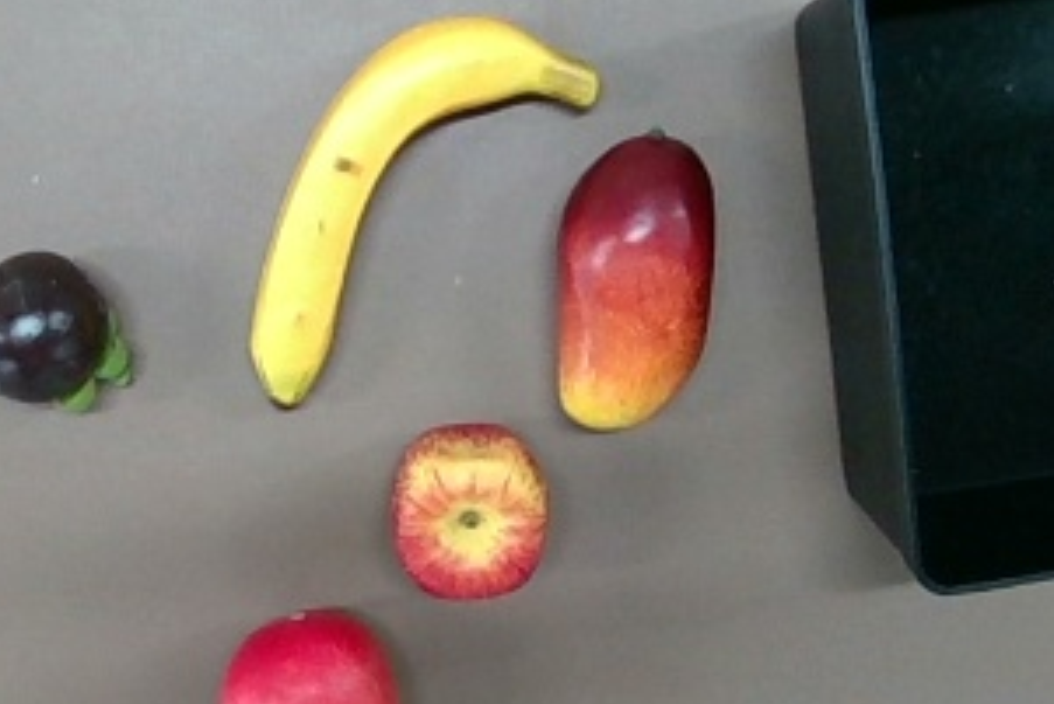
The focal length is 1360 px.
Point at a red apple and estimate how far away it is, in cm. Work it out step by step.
Position in the image: (470, 481)
Edges: (470, 425), (470, 597)
Apparent size = 597 − 425 = 172 px
Real size ≈ 7.0 cm
Distance = focal length × real size ÷ apparent size = 1360 × 7.0 ÷ 172 = 55.3 cm
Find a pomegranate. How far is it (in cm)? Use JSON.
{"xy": [309, 698], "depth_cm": 55.2}
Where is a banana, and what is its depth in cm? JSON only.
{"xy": [449, 68], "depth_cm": 54.1}
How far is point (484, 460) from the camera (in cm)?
55.1
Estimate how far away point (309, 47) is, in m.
0.576
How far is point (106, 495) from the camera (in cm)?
60.7
